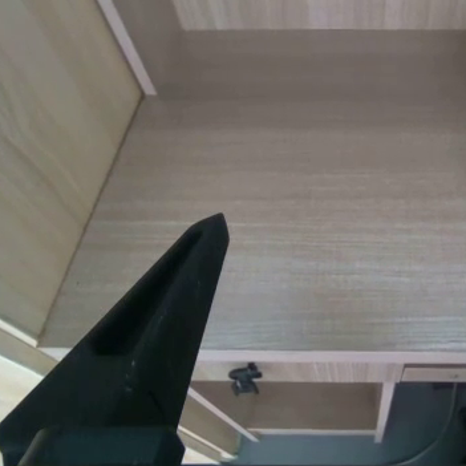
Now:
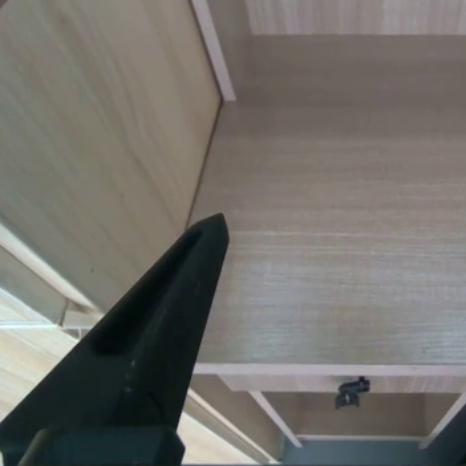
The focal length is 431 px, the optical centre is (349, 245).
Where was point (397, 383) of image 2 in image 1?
[299, 369]
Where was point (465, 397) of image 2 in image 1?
[388, 386]
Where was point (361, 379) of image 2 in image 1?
[250, 365]
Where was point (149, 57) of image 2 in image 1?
[33, 51]
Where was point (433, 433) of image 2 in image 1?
[379, 426]
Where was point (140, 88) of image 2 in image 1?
[19, 80]
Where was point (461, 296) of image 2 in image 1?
[347, 284]
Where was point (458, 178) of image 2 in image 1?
[363, 169]
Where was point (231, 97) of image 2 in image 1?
[151, 91]
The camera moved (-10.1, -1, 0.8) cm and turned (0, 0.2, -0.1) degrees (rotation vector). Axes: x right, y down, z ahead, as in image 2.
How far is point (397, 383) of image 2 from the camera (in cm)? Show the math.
In image 1: (299, 369)
Lens distortion: small
With the camera's turn undone = (299, 369) rotated by (0, -0.2, 0.1) degrees = (297, 369)
Parallax in x = 297 - 397 = -100 px
Pixels from centre = 297 - 349 = -52 px
Depth = (focal length * move right - pixels from centre * move ahead) / parallax = (431 * (-10.1) - (-52) * 0.8) / (-100) = (-4353.1 - (-41.6)) / (-100) = -4311.5 / (-100) = 43.1 cm
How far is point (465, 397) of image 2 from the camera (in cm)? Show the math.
In image 1: (388, 386)
Lens distortion: small
With the camera's turn undone = (388, 386) rotated by (0, -0.2, 0.1) degrees = (386, 386)
Parallax in x = 386 - 465 = -79 px
Pixels from centre = 386 - 349 = 37 px
Depth = (focal length * move right - pixels from centre * move ahead) / parallax = (431 * (-10.1) - 37 * 0.8) / (-79) = (-4353.1 - 29.6) / (-79) = -4382.7 / (-79) = 55.5 cm
